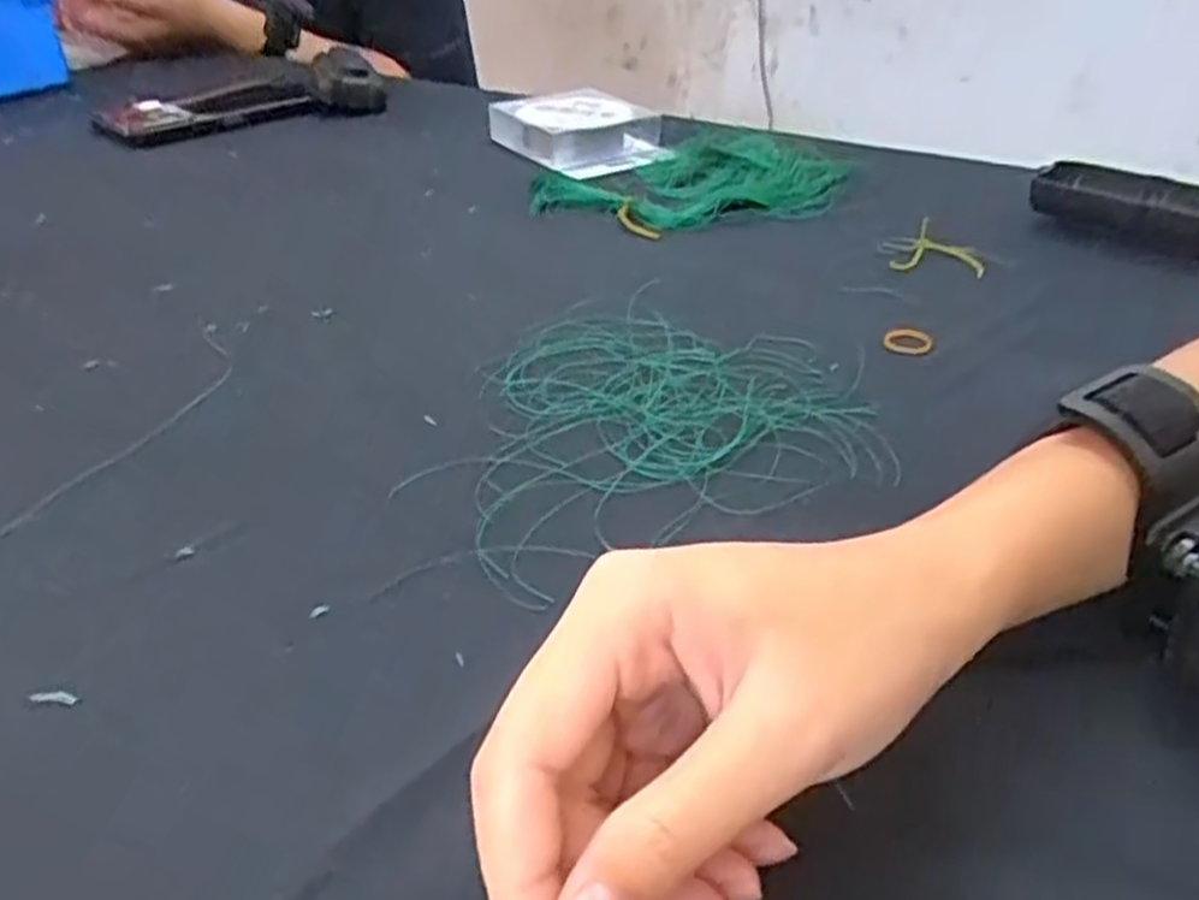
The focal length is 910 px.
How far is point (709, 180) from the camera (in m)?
0.54
